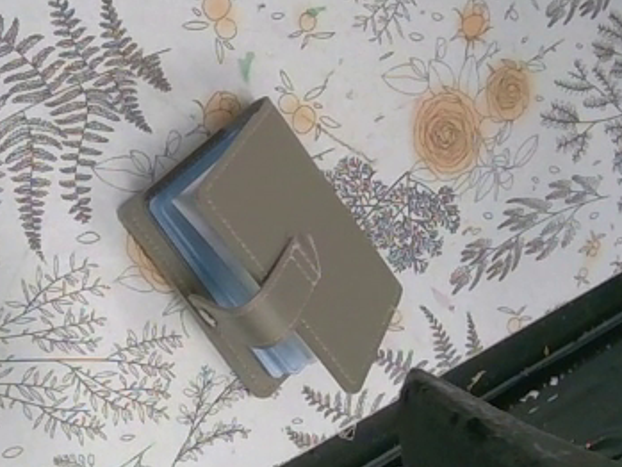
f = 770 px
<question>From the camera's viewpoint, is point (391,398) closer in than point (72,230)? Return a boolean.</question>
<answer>False</answer>
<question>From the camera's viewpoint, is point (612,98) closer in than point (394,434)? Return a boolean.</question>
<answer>False</answer>
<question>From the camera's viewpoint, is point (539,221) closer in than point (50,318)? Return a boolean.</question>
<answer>False</answer>
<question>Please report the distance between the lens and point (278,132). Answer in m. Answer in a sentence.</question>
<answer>Point (278,132) sits about 0.313 meters away.</answer>
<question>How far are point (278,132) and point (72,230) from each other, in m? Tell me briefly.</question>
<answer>Roughly 0.091 meters in a straight line.</answer>
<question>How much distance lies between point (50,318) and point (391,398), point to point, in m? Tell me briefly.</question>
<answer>Roughly 0.167 meters.</answer>
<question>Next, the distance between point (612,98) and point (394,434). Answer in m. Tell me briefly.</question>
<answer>0.210 meters</answer>
